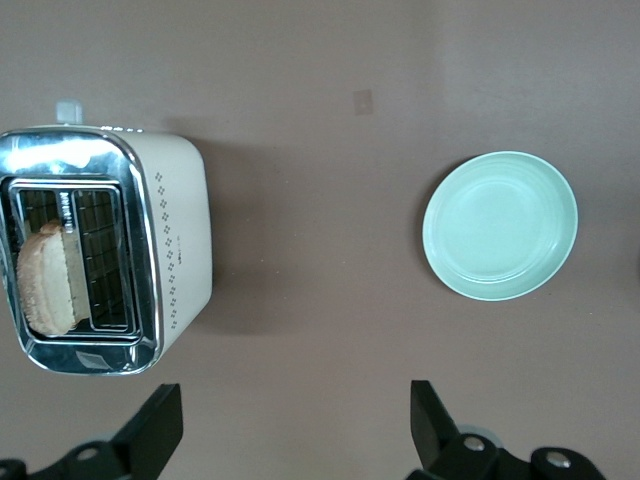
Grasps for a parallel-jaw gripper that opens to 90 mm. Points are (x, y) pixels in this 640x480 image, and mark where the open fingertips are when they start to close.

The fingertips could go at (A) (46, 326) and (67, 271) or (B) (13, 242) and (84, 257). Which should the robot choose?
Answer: B

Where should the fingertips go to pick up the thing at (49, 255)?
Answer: [[11, 249], [92, 294]]

